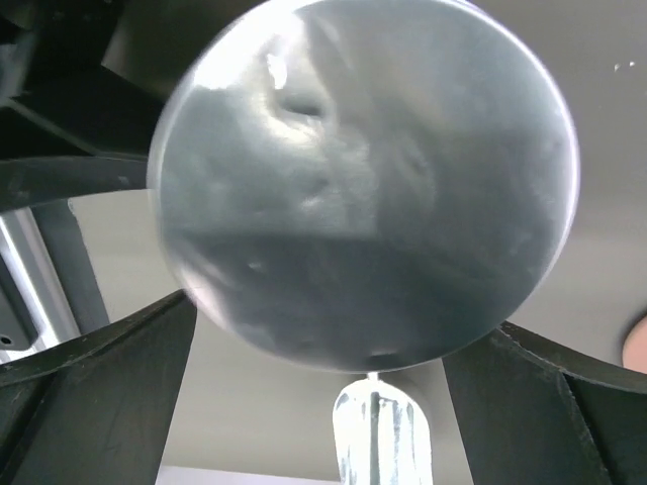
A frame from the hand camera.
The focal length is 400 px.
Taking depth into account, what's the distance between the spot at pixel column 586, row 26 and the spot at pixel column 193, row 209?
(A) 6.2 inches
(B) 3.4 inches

(A) 6.2 inches

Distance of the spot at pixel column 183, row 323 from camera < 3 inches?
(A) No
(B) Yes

(A) No

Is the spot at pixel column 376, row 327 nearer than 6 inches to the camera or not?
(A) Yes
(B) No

(A) Yes

